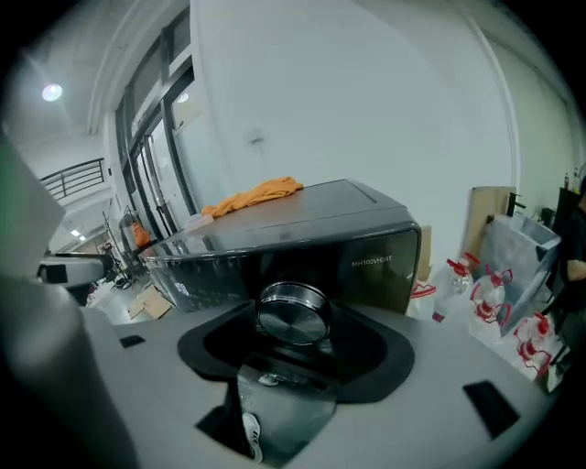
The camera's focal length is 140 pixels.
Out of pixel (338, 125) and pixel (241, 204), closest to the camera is pixel (241, 204).
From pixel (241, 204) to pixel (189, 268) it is thirty-four centimetres.
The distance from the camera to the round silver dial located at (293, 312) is nine centimetres.
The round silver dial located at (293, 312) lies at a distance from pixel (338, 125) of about eighty-five centimetres.
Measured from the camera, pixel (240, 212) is forty centimetres away.
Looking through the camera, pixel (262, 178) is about eighty-seven centimetres away.
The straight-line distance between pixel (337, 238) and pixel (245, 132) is ninety-nine centimetres.
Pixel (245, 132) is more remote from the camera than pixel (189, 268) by sixty-two centimetres.
